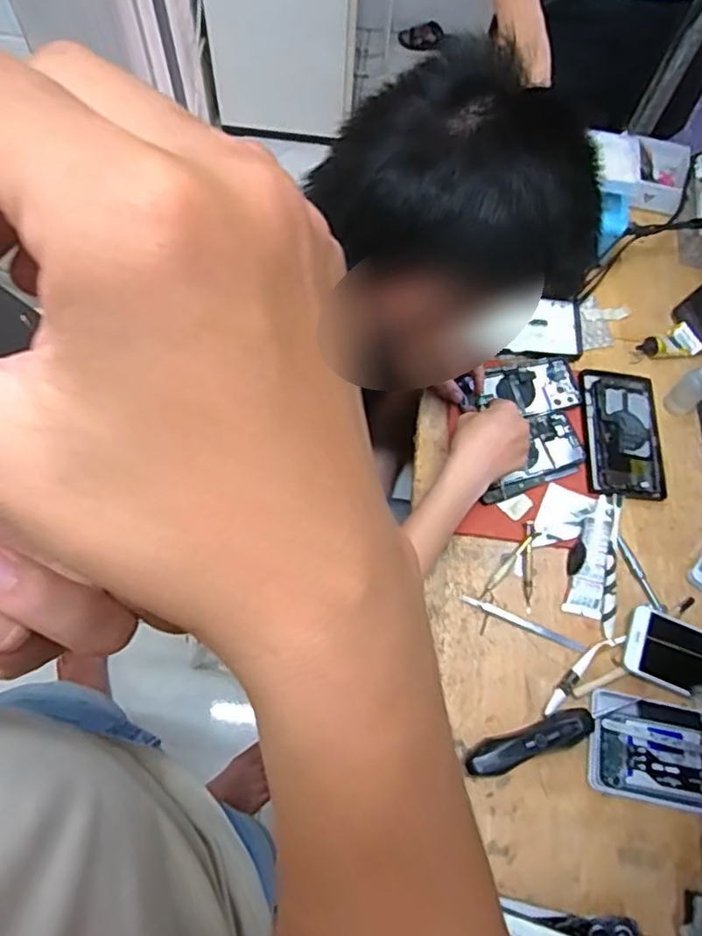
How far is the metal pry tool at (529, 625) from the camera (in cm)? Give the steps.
Edge pixels: (460, 597), (584, 652)
Physical size across the line of sight: about 15.6 cm
Apparent size = sqrt((584 - 460)^2 + (652 - 597)^2) = 136 px
Focal length: about 640 px
Distance from the camera = focal length * physical size / apparent size = 640 * 15.6 / 136 = 73.4 cm
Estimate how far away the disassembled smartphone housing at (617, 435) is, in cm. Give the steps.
Edge pixels: (616, 373), (628, 498)
Physical size across the line of sight: about 16.1 cm
Apparent size = sqrt((628 - 616)^2 + (498 - 373)^2) = 126 px
Distance from the camera = focal length * physical size / apparent size = 640 * 16.1 / 126 = 81.8 cm
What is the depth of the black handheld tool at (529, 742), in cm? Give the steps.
Edge pixels: (464, 768), (593, 719)
Physical size across the line of sight: about 14.4 cm
Apparent size = sqrt((593 - 464)^2 + (768 - 719)^2) = 138 px
Distance from the camera = focal length * physical size / apparent size = 640 * 14.4 / 138 = 66.8 cm
